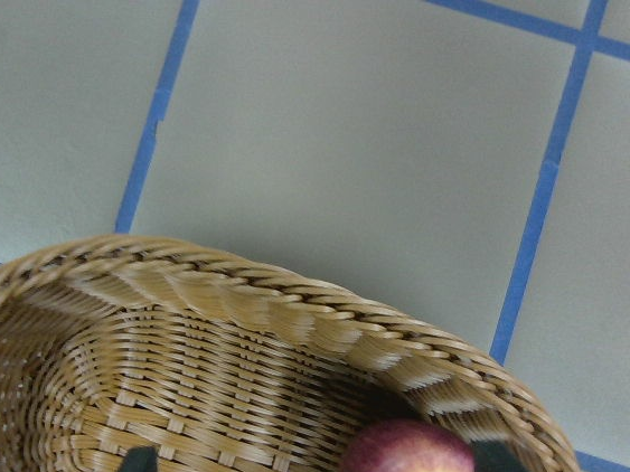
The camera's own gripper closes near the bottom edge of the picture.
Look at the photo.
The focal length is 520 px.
how far forward must the claw go to be level with the red apple at (x=407, y=469)
No need to be exact. Answer in a sentence.
The red apple at (x=407, y=469) lies ahead of the gripper tips, along the gripper axis, by 0.08 meters.
How much up or down, in end-effector terms, separates the jaws' aim from the red apple at (x=407, y=469)? No need to be exact. Answer in a sentence.
The vertical component of the red apple at (x=407, y=469)'s offset from the gripper axis, in the wrist image, is 0.04 meters down.
does the gripper need to shift right to line up with the red apple at (x=407, y=469)
Write 1 for yes and 0 for no.
1
